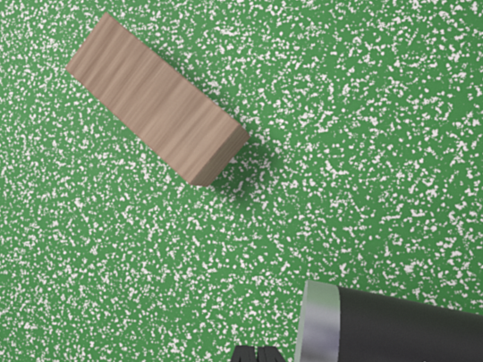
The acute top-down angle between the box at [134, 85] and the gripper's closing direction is 40°.
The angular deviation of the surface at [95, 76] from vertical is 90°.
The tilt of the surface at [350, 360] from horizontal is 18°.
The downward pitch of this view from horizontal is 79°.
